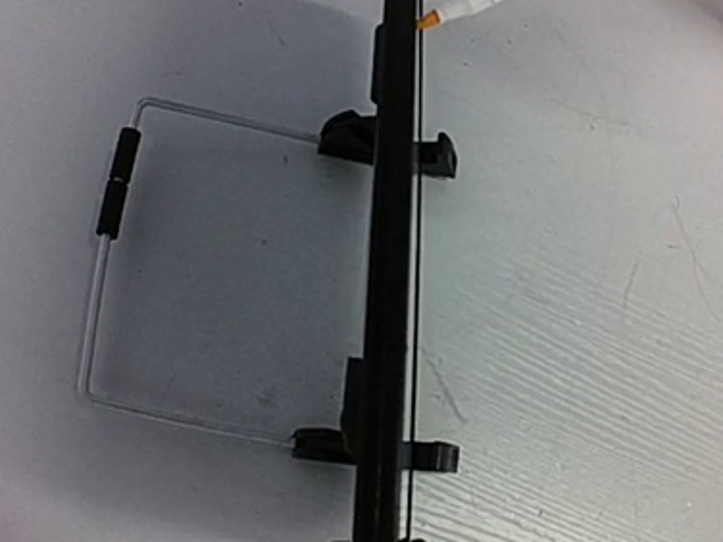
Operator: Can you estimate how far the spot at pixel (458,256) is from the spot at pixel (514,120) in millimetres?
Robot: About 102 mm apart.
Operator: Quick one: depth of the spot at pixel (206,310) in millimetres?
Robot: Somewhere near 302 mm.
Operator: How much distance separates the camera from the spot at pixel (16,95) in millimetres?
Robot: About 320 mm.
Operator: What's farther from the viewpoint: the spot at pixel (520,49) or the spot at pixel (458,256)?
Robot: The more distant is the spot at pixel (520,49).
